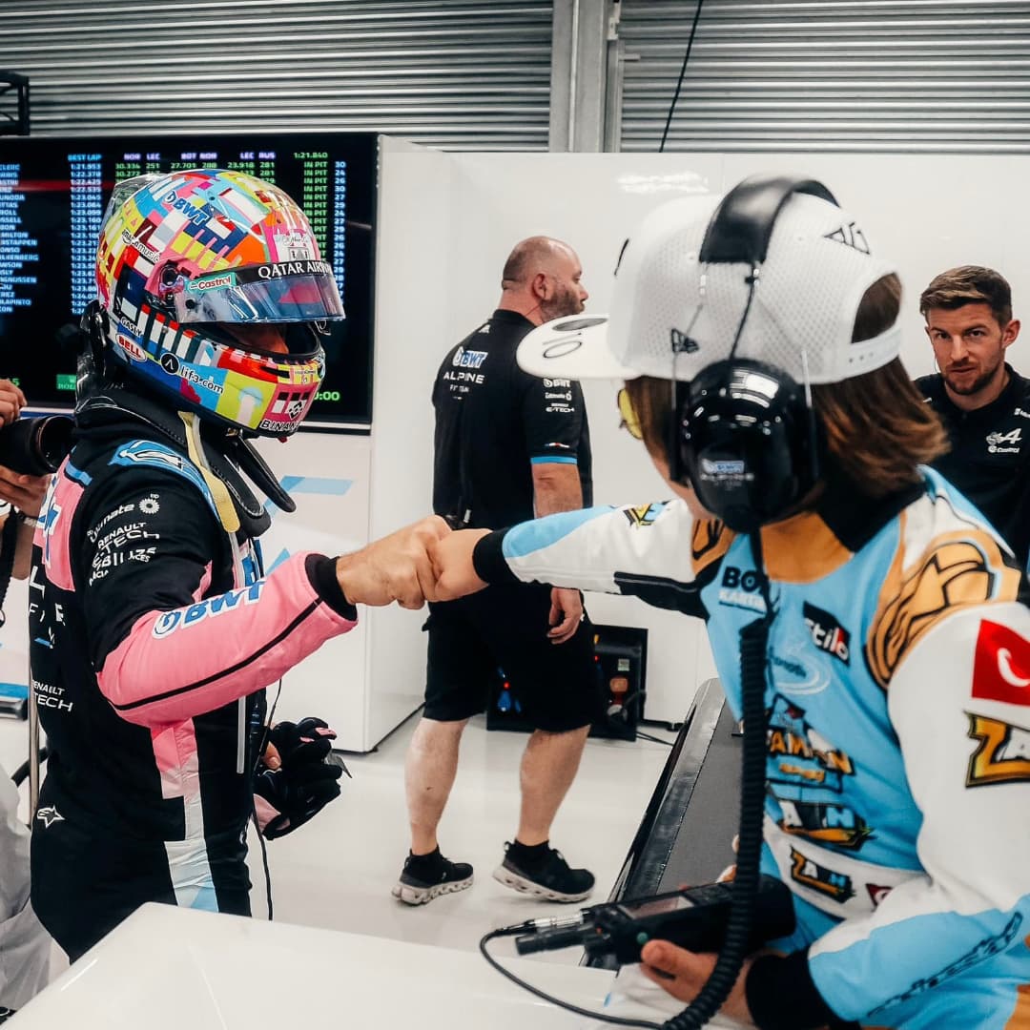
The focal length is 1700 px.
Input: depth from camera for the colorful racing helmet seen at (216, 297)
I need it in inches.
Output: Maybe 62.1 in.
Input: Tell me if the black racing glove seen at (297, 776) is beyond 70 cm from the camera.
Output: yes
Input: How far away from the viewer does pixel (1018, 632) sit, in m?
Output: 1.098 m from the camera.
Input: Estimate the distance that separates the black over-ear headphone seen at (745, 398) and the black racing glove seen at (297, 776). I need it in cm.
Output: Approximately 78.9 cm.
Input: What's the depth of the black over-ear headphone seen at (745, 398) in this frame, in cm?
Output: It's 113.2 cm away.
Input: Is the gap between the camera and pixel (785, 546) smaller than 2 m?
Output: yes
